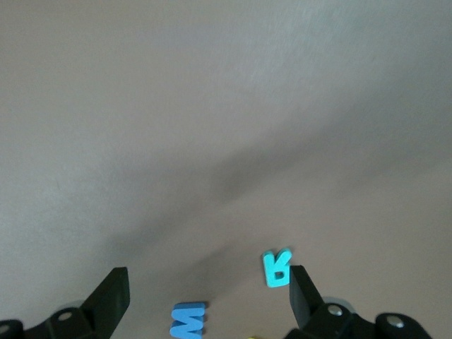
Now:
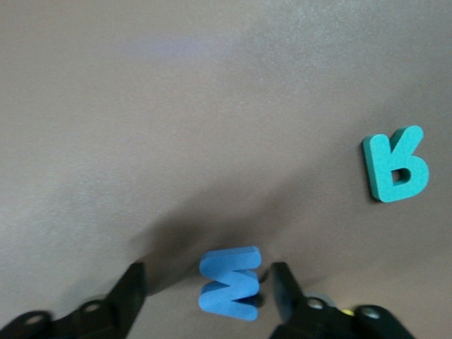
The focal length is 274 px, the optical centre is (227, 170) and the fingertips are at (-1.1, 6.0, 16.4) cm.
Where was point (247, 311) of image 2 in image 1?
[196, 337]
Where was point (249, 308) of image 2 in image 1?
[197, 336]
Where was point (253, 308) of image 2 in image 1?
[199, 336]
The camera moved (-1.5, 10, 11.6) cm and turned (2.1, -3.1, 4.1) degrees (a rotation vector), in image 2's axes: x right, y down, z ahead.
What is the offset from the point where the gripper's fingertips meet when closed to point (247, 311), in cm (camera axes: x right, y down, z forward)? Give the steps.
Match in image 1: (196, 337)
Lens distortion: small
With the camera's turn undone = (196, 337) rotated by (-2.1, 3.1, -4.1) degrees = (223, 352)
Parallax in y = 352 - 311 = 41 px
Pixels from centre = 352 - 170 = 182 px
Depth = (focal length * move down - pixels from centre * move ahead) / parallax = (274 * 10 - 182 * 11.6) / 41 = (2740 - 2111.2) / 41 = 628.8 / 41 = 15.3 cm
Right of the camera = (x - centre x) * depth / focal length = (247 - 227) * 15.3 / 274 = 1.1 cm
Down from the camera = (y - centre y) * depth / focal length = (311 - 170) * 15.3 / 274 = 7.9 cm
From the fingertips = (right, down, depth) - fingertips = (1.1, 7.9, 15.3) - (-1.1, 6.0, 16.4) = (2.2, 1.9, -1.1) cm
Would closing now pinch that exact spot? no
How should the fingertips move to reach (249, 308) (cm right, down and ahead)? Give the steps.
Match in image 1: (197, 336)
Lens distortion: small
With the camera's turn undone = (197, 336) rotated by (-2.1, 3.1, -4.1) degrees = (224, 351)
Parallax in y = 351 - 308 = 43 px
Pixels from centre = 351 - 170 = 181 px
Depth = (focal length * move down - pixels from centre * move ahead) / parallax = (274 * 10 - 181 * 11.6) / 43 = (2740 - 2099.6) / 43 = 640.4 / 43 = 14.9 cm
Right of the camera = (x - centre x) * depth / focal length = (249 - 227) * 14.9 / 274 = 1.2 cm
Down from the camera = (y - centre y) * depth / focal length = (308 - 170) * 14.9 / 274 = 7.5 cm
From the fingertips = (right, down, depth) - fingertips = (1.2, 7.5, 14.9) - (-1.1, 6.0, 16.4) = (2.3, 1.5, -1.5) cm
Would closing now pinch that exact spot? maybe
